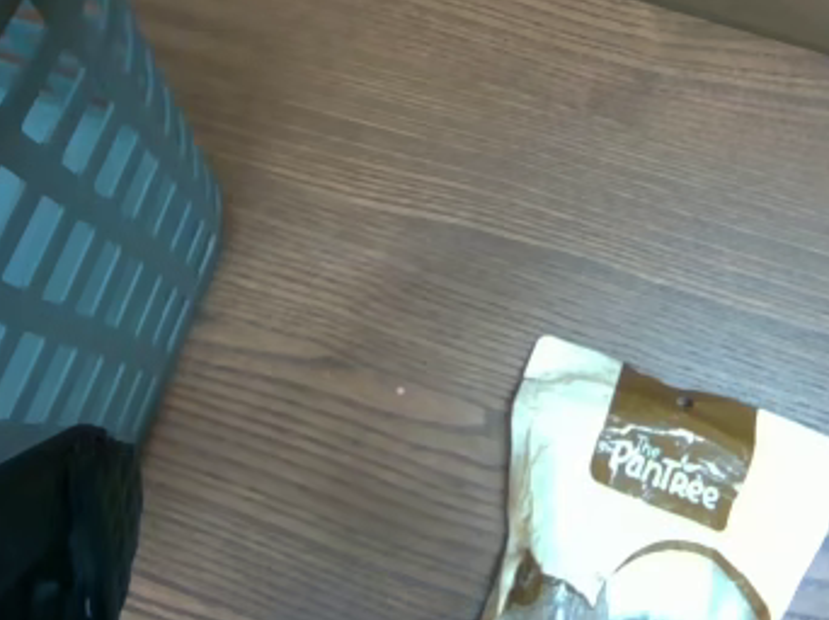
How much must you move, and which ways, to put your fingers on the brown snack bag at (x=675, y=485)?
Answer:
The fingertips will meet the brown snack bag after a gripper-frame move of 7.6 cm right, 20.3 cm down and 19.2 cm forward.
